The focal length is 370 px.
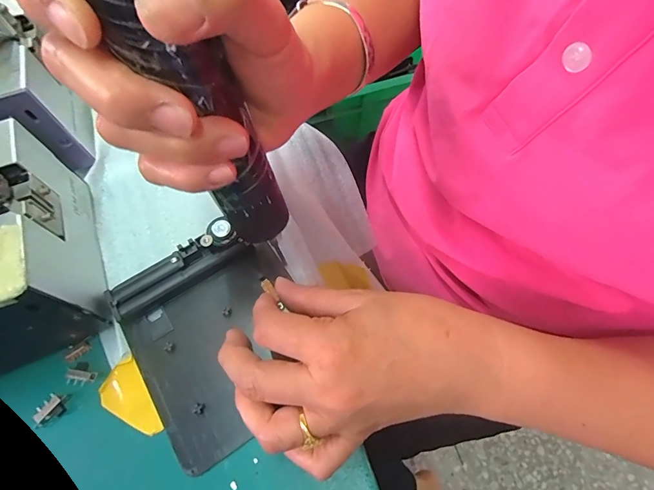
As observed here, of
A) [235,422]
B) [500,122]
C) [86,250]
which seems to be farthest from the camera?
[86,250]

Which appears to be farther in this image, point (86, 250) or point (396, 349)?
point (86, 250)

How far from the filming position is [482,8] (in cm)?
18.3

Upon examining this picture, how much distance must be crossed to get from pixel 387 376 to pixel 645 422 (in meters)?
0.140

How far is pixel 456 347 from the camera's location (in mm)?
181

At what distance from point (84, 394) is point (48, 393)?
2.1cm

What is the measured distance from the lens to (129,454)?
21.8cm

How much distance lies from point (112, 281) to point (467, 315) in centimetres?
23.4

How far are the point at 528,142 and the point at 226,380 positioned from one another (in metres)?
0.216

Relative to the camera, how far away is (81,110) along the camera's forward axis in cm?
29.9

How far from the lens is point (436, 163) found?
0.241m

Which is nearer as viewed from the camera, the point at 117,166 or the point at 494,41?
the point at 494,41

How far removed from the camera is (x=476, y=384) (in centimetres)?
18.3

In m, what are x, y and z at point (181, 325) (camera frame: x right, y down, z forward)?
(-0.096, 0.054, 0.245)

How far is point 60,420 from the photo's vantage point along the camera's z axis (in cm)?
22.6

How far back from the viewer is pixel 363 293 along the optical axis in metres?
0.212

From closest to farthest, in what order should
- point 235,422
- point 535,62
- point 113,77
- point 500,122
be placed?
point 113,77 → point 535,62 → point 500,122 → point 235,422

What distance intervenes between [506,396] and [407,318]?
0.200 ft

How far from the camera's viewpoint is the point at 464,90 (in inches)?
7.87

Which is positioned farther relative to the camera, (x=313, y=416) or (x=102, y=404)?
(x=102, y=404)

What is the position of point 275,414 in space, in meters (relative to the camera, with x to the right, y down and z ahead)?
(-0.027, 0.090, 0.194)

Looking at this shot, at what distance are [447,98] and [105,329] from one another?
26.0cm

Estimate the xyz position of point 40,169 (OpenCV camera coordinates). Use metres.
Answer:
(-0.194, -0.052, 0.251)
